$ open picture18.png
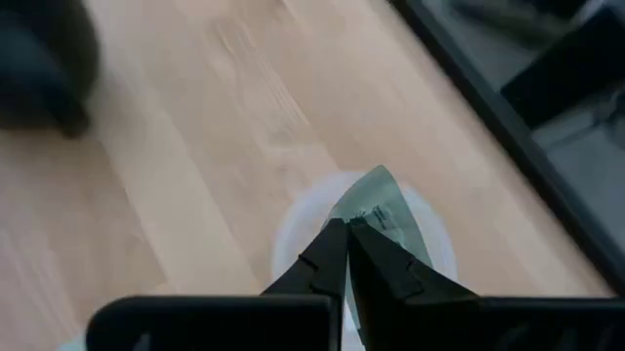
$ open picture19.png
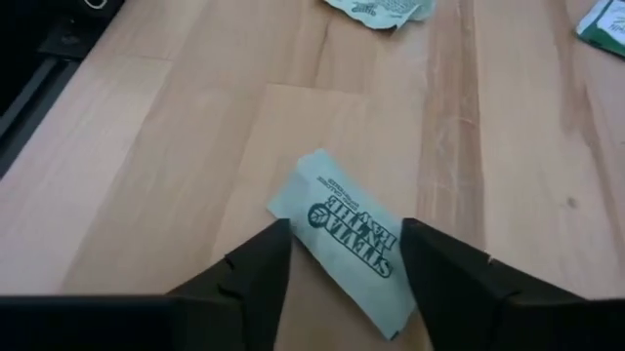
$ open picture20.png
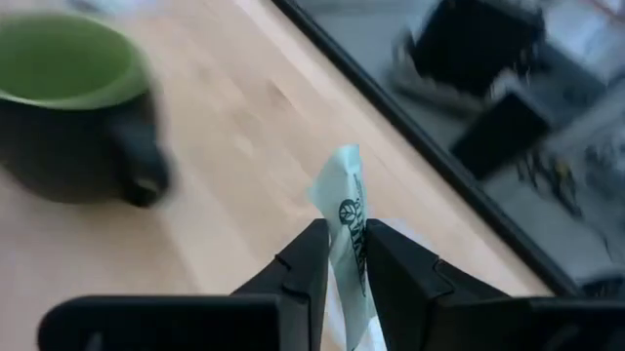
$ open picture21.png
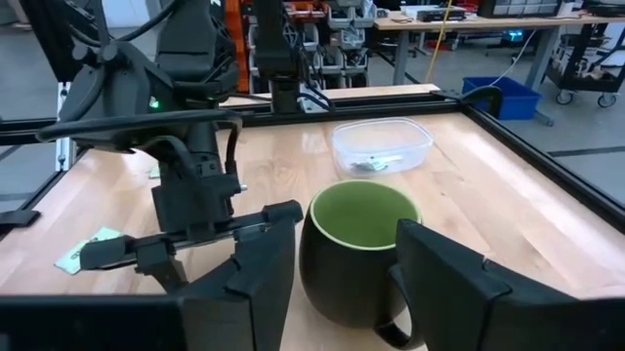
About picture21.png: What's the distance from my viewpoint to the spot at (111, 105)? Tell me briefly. 20.7 cm.
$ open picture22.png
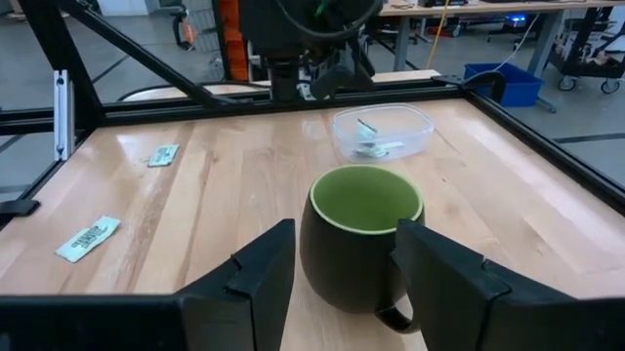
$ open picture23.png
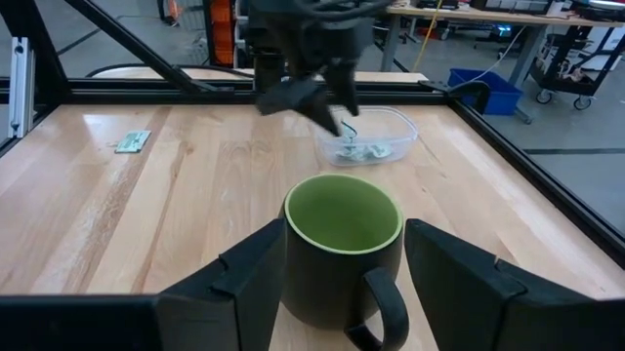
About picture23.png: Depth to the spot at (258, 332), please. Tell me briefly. 7.3 cm.
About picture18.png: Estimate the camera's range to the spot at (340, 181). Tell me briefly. 24.4 cm or so.
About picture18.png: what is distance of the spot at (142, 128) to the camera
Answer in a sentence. The spot at (142, 128) sits about 22.1 cm away.
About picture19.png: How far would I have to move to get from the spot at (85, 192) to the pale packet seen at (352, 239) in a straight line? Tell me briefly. Looks like 8.3 cm.
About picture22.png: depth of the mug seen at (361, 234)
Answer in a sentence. It's 20.7 cm away.
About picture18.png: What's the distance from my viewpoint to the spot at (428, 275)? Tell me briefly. Close to 6.6 cm.
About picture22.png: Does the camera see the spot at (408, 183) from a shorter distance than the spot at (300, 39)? yes
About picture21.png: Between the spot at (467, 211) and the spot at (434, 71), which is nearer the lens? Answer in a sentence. The closer one is the spot at (467, 211).
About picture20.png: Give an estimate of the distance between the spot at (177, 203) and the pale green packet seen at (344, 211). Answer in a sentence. It comes to 19.5 cm.
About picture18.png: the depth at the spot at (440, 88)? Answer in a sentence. I'd estimate 30.9 cm.
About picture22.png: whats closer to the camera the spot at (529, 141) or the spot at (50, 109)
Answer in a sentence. The spot at (529, 141) is closer.
